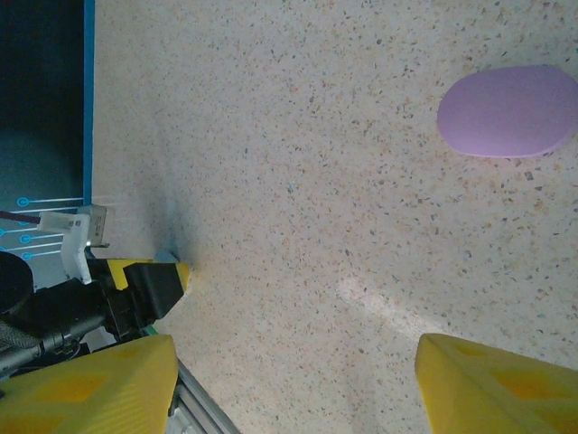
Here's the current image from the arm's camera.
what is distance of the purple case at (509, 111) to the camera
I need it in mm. Approximately 160 millimeters.
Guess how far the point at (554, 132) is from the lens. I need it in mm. Close to 150 millimeters.
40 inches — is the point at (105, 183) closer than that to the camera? yes
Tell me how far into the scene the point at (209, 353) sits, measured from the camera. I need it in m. It's about 0.411 meters away.
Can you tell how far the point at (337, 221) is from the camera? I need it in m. The depth is 0.264 meters.
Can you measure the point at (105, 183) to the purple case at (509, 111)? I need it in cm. About 57.7 centimeters apart.
